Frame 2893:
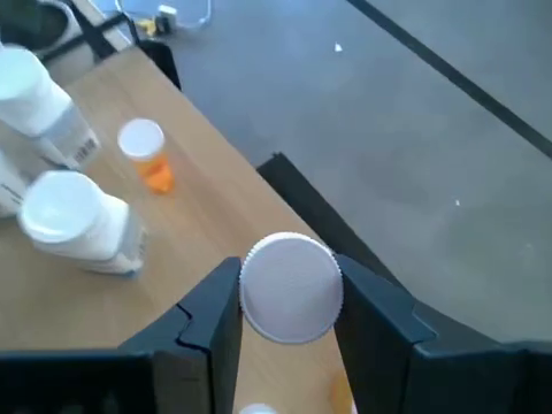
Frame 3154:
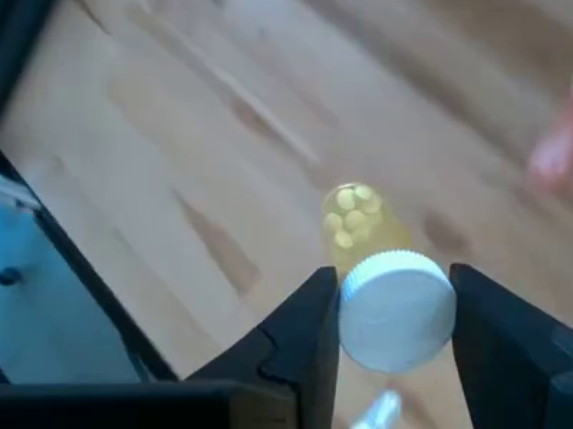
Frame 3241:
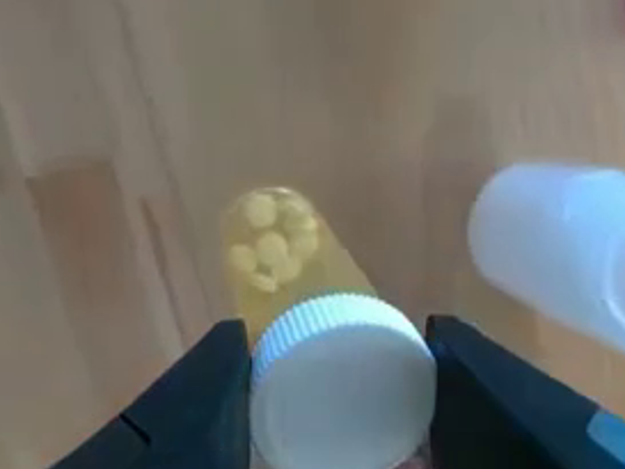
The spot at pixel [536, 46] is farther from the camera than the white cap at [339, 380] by 0.09 m.
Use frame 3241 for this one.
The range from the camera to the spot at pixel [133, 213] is 0.33 m.
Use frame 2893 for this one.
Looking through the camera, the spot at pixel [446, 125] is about 1.55 m away.
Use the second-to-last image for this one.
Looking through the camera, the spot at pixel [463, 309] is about 0.09 m away.
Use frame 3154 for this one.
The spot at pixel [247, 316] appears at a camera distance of 0.39 m.
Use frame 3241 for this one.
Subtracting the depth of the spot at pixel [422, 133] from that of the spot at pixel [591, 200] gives -0.04 m.
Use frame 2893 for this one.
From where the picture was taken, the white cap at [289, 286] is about 0.09 m away.
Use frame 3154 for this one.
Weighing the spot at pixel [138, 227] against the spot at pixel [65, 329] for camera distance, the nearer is the spot at pixel [138, 227].
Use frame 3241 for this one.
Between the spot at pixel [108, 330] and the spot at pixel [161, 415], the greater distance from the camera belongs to the spot at pixel [108, 330].
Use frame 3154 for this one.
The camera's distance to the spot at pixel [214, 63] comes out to 0.40 m.
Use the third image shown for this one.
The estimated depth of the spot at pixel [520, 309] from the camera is 0.20 m.
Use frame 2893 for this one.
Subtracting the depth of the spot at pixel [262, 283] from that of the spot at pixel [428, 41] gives 1.63 m.
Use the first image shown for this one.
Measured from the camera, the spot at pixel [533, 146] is 1.54 m away.
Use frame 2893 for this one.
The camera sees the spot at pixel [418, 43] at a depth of 1.71 m.
